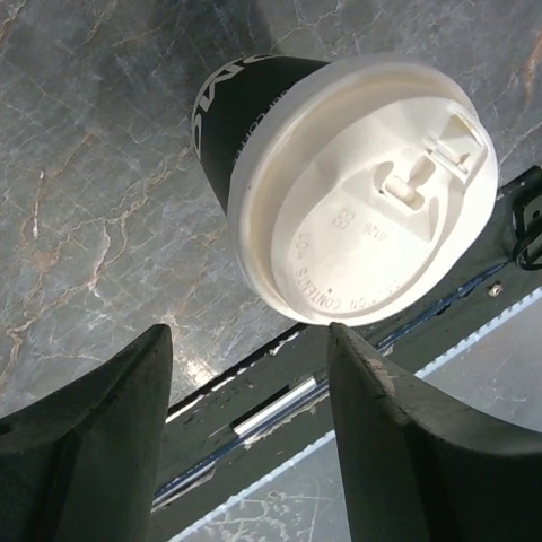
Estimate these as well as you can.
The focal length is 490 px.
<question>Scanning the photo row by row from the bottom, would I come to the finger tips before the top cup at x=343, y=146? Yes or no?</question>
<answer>yes</answer>
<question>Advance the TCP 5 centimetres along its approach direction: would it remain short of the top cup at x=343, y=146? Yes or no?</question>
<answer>no</answer>
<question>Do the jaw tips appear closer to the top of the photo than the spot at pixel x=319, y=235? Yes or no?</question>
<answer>no</answer>
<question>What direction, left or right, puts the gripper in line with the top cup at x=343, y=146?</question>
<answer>right</answer>
